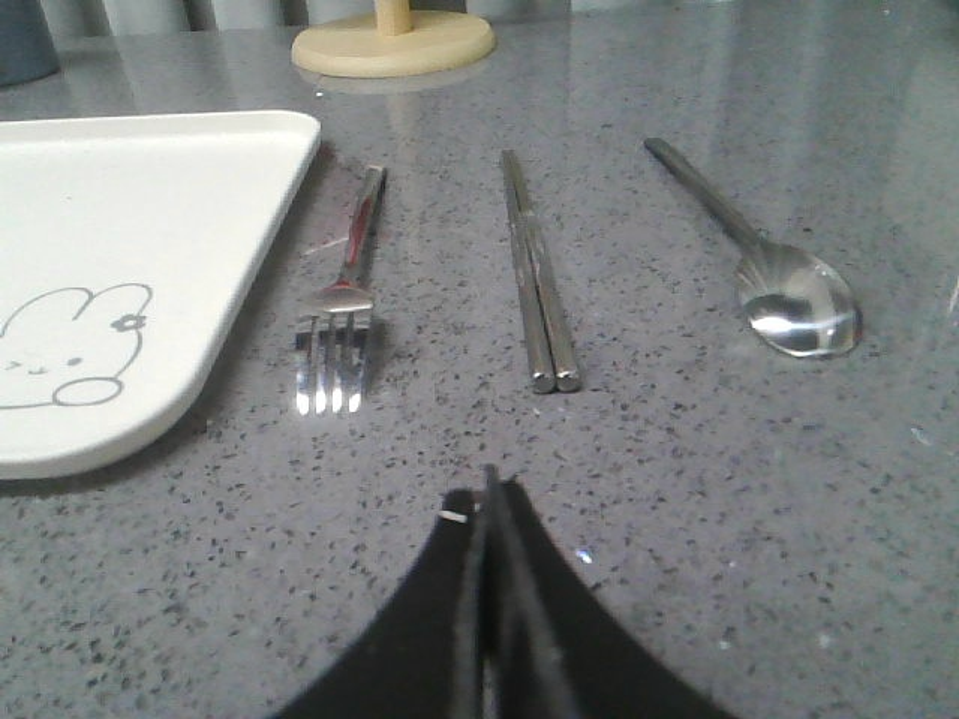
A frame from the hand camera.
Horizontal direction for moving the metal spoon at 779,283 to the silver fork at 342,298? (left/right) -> left
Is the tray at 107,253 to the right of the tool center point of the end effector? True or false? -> false
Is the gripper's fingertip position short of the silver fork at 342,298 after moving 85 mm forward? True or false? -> true
